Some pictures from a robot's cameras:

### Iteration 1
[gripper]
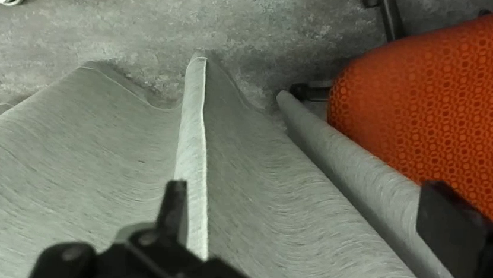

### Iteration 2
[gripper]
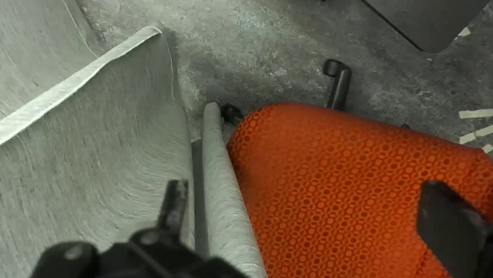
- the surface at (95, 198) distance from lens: 51.6 centimeters
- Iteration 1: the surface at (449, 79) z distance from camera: 83.3 centimeters
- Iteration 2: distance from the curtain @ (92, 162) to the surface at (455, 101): 127.8 centimeters
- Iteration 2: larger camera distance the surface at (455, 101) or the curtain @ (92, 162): The surface at (455, 101)
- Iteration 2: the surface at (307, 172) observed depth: 85.1 centimeters
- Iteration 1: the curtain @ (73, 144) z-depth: 78.2 centimeters
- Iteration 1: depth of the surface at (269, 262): 47.7 centimeters
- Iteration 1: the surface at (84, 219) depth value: 62.2 centimeters
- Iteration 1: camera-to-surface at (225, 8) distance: 134.1 centimeters
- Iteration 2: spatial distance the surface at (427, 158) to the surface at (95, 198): 62.8 centimeters
